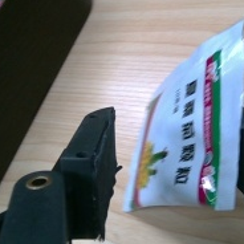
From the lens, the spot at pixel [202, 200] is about 3.8 inches away.
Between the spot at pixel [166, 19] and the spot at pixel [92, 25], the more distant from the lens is the spot at pixel [92, 25].
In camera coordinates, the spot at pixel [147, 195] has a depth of 5.2 inches.
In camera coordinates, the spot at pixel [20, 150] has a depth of 8.4 inches.
